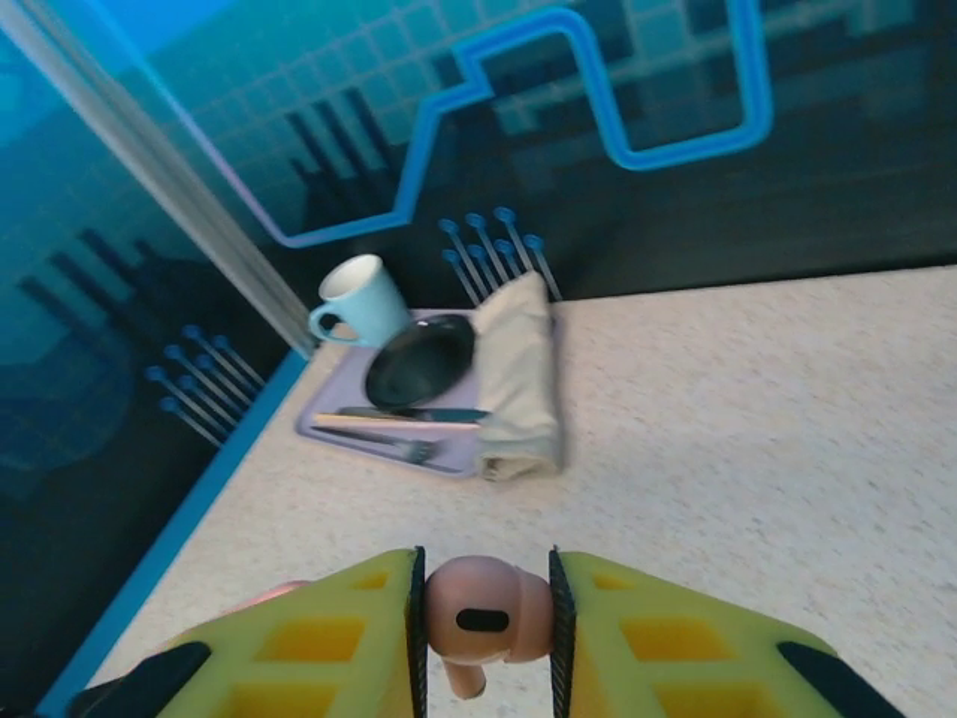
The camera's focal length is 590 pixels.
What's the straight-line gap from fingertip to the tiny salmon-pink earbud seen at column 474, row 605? 1.0 cm
